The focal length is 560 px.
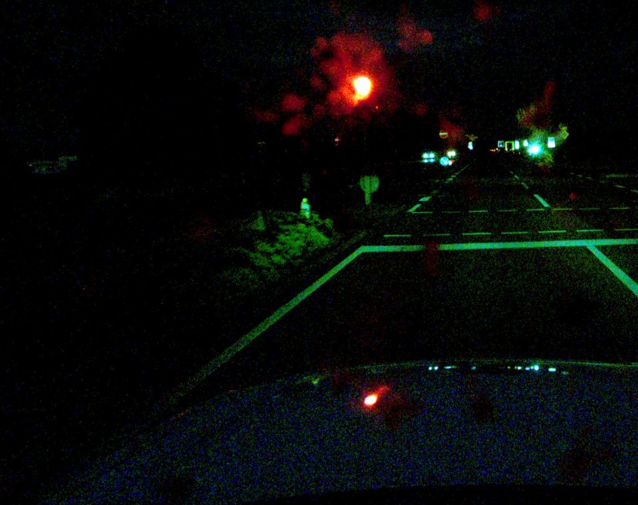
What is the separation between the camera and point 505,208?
13542mm

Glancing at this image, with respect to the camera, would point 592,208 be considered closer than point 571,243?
No

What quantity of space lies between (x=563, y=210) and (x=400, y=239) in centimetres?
520

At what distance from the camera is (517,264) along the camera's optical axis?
6997mm

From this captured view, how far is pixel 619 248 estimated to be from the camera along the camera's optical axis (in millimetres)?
7362

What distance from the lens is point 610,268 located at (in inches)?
253

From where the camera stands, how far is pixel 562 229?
9518 millimetres

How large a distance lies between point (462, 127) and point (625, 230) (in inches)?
1177

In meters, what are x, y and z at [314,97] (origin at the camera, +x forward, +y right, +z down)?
(40.19, -0.51, -10.76)

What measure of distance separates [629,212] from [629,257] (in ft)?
18.2

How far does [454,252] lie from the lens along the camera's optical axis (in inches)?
319

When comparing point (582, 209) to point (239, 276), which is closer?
point (239, 276)

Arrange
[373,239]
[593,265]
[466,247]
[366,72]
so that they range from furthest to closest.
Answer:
[366,72] → [373,239] → [466,247] → [593,265]

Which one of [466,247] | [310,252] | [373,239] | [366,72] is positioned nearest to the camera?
[310,252]

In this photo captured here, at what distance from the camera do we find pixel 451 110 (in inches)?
1465

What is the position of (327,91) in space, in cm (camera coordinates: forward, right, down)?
(4005, 35, -1121)

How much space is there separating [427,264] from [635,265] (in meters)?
2.68

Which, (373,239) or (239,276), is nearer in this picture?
(239,276)

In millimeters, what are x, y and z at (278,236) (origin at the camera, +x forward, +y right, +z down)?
(8339, -543, -224)

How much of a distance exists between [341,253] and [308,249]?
0.99m

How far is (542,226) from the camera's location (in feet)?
33.4

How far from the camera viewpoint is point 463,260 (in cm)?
744

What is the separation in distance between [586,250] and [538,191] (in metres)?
11.5
